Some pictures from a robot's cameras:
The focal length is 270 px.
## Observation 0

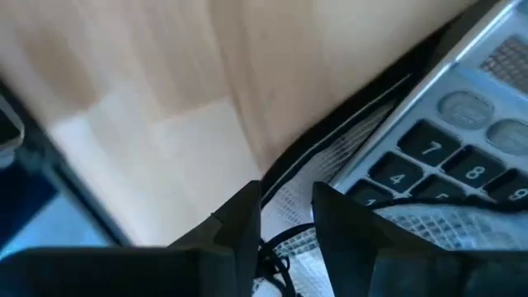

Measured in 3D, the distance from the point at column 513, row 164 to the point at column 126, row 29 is 155 mm.
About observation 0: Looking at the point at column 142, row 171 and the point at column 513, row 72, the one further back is the point at column 142, row 171.
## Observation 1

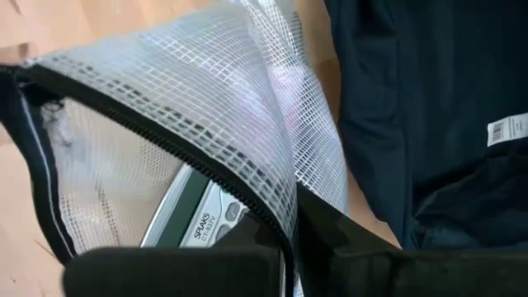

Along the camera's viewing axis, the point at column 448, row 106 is 310 mm out.
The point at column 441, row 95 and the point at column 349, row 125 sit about 133 mm from each other.
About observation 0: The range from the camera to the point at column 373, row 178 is 106 mm.
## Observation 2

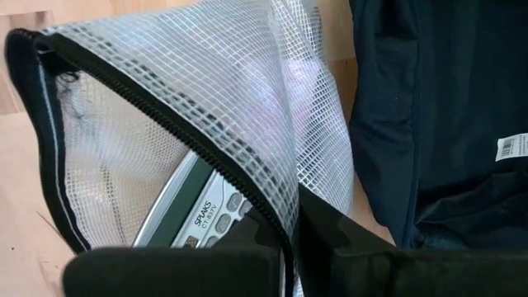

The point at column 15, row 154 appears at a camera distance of 229 mm.
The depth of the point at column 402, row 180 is 260 mm.
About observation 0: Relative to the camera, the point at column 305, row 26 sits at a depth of 102 mm.
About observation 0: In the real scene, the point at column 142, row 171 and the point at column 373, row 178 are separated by 113 mm, point to point.
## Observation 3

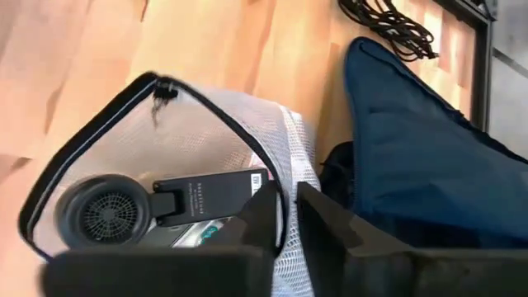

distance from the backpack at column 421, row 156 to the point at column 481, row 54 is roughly 375 mm
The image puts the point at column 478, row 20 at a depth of 487 mm.
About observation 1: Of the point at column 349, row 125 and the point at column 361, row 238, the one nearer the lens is the point at column 361, row 238.
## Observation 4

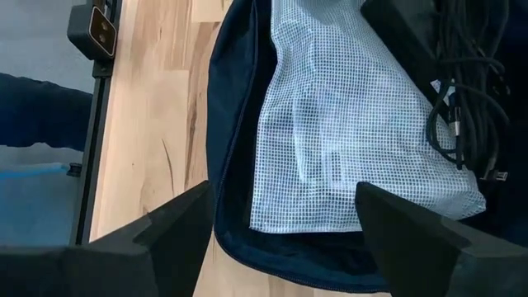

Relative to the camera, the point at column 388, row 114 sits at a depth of 241 mm.
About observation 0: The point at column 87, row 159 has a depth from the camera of 139 mm.
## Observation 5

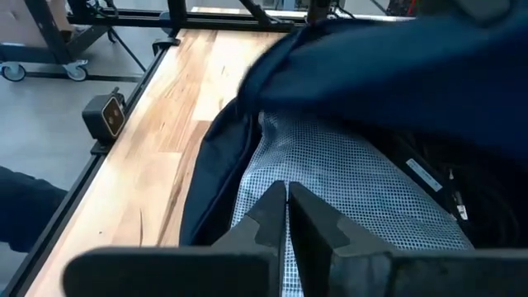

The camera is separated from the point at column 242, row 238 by 62 mm.
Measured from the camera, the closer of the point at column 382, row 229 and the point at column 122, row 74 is the point at column 382, row 229.
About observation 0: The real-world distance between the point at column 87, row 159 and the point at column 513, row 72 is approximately 181 mm.
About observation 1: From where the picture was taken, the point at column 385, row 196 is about 266 mm away.
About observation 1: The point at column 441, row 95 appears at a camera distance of 303 mm.
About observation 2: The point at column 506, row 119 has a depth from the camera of 318 mm.
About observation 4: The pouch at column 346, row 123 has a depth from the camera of 240 mm.
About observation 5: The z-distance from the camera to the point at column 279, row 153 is 265 mm.
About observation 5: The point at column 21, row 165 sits 1287 mm from the camera.
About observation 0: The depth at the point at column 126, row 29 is 107 mm.
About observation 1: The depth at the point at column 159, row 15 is 227 mm.
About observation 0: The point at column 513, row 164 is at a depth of 95 mm.
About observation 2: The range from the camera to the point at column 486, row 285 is 36 mm.
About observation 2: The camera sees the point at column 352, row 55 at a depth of 267 mm.
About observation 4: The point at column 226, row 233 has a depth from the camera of 214 mm.
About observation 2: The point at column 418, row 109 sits 247 mm from the camera.
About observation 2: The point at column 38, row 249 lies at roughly 254 mm from the camera.
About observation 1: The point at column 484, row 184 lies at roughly 333 mm from the camera.
